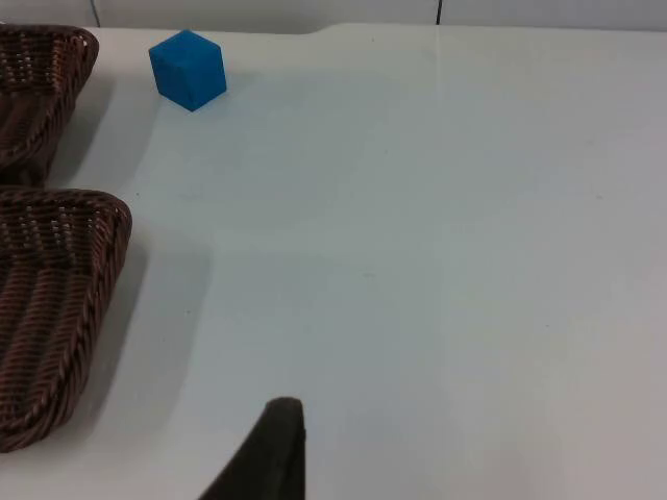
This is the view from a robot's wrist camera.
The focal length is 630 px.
The surface at <82, 184> sits 0.560 meters from the camera.
From where the picture was taken, the surface at <49, 130> is about 0.510 meters away.
The surface at <389, 95> has a depth from the camera of 0.645 meters.
Seen from the camera, the surface at <216, 173> lies at a depth of 0.571 meters.
